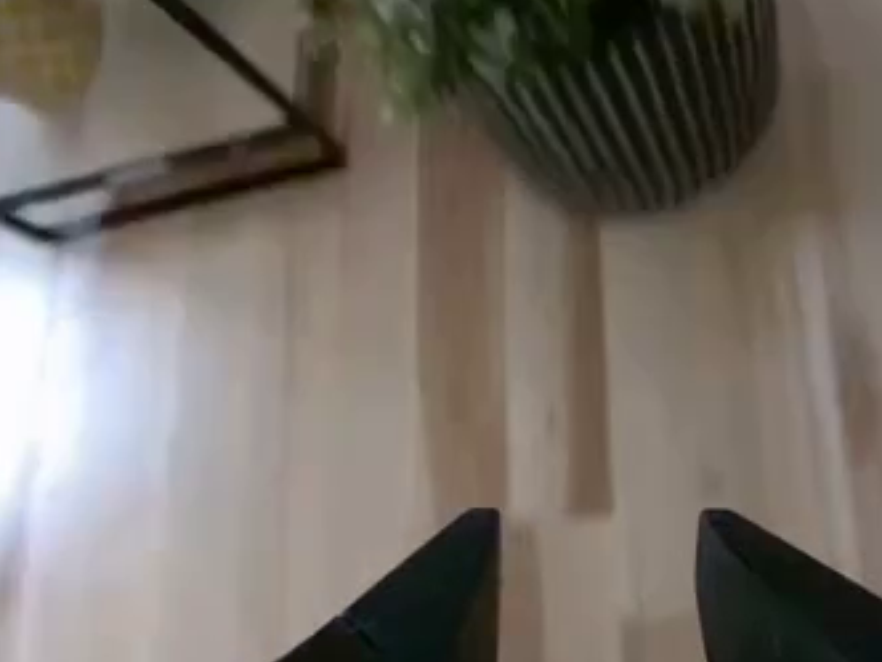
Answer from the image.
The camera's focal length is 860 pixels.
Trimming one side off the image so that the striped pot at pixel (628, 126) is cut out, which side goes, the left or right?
right
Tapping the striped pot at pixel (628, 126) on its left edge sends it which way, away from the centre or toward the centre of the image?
away from the centre
